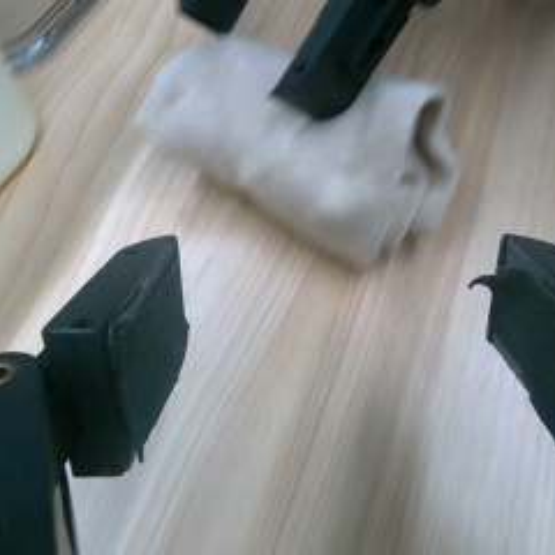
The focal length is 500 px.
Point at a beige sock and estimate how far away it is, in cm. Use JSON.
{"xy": [352, 176], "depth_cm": 14.8}
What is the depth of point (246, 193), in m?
0.165
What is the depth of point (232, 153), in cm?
15.6
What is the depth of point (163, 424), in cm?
14.1
